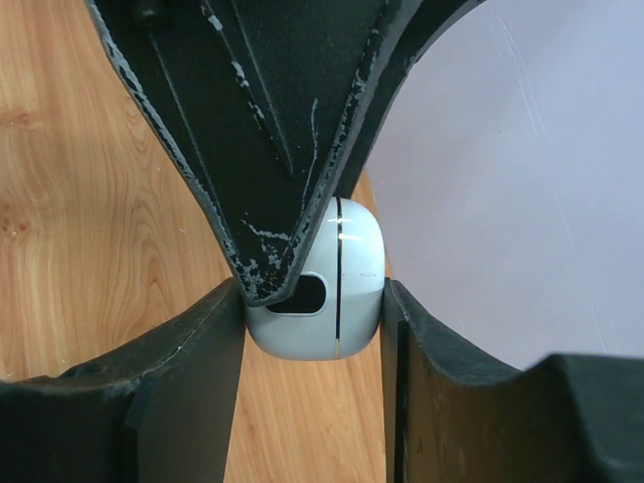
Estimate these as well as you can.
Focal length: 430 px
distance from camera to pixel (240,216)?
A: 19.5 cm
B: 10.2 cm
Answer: B
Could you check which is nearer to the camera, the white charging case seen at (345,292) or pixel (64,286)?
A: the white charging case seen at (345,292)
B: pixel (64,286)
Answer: A
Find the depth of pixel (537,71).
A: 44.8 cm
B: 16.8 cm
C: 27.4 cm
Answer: A
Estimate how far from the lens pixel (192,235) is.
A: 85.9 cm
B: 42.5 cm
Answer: B
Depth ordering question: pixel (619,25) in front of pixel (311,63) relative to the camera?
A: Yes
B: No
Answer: B
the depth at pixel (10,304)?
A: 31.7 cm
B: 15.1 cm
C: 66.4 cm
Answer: A
